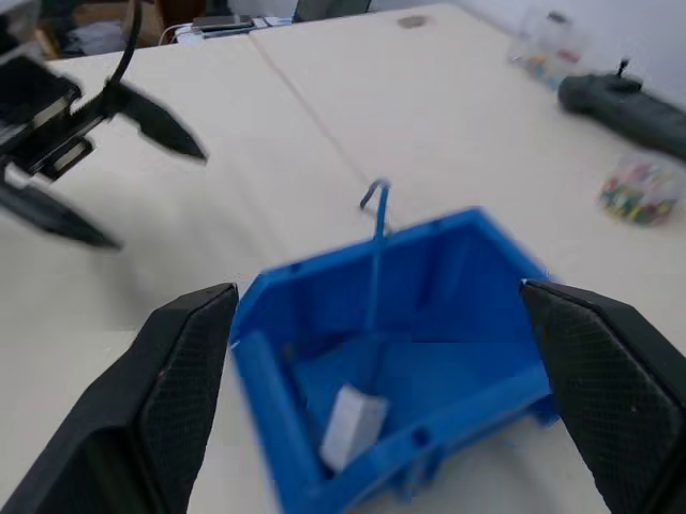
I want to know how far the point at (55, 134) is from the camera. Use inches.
Around 9.1 inches.

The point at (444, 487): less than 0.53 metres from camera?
Yes

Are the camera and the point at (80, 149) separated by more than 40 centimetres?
No

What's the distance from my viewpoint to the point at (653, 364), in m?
Close to 0.063 metres.

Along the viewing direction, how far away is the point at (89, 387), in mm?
62 millimetres.

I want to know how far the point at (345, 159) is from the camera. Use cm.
I'd say 45.8 centimetres.

